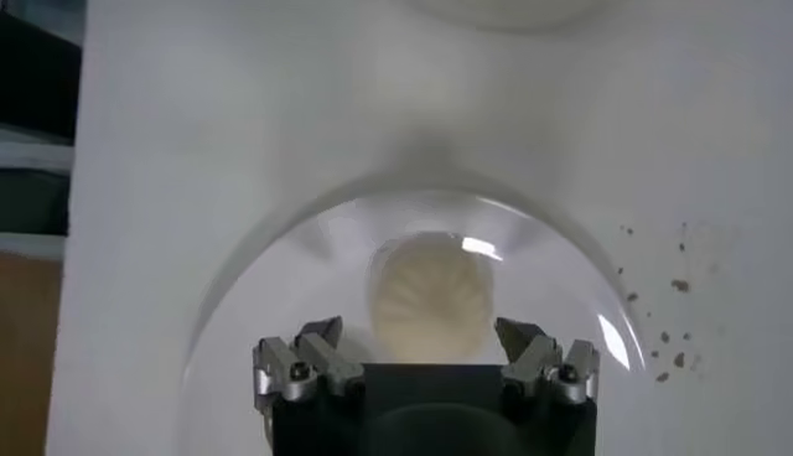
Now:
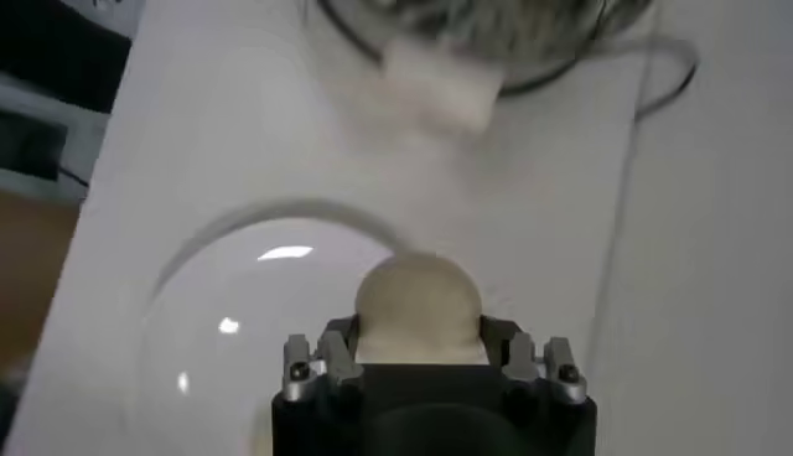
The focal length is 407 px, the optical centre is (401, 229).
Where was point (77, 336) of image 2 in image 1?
[92, 437]
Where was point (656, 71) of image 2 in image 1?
out of view
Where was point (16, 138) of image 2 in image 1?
[37, 195]
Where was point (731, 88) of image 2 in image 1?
out of view
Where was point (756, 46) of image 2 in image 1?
out of view
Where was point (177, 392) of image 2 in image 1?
out of view
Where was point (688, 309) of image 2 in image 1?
out of view
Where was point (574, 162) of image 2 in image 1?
[764, 47]
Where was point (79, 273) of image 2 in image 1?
[80, 345]
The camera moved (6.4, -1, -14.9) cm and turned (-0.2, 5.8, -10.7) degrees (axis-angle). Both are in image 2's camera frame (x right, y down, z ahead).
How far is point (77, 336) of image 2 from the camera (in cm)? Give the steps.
Same point in image 1: (92, 437)
Lens distortion: small
With the camera's turn undone = (92, 437) rotated by (0.2, -5.8, 10.7) degrees = (-16, 384)
Parallax in x = -16 - 77 = -93 px
Pixels from centre = -16 - 401 = -417 px
Depth = (focal length × move right - pixels from centre × move ahead) / parallax = (407 × 6.4 - (-417) × (-14.9)) / (-93) = (2604.8 - 6213.3) / (-93) = -3608.5 / (-93) = 38.8 cm
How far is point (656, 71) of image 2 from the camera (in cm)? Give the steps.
Same point in image 1: out of view, so can't triangulate
Depth ≈ 52.2 cm
